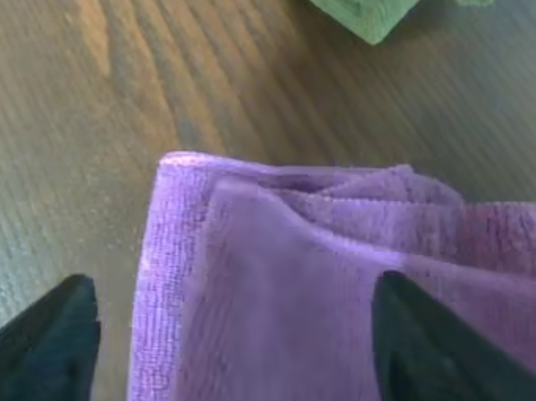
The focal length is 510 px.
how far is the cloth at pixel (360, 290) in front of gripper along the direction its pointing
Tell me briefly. Looks like 4.1 cm.
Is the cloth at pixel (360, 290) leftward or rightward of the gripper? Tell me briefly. Right, as far as I can tell.
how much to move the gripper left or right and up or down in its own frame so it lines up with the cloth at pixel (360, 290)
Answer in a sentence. Shift 3.7 cm to the right and 3.0 cm down.
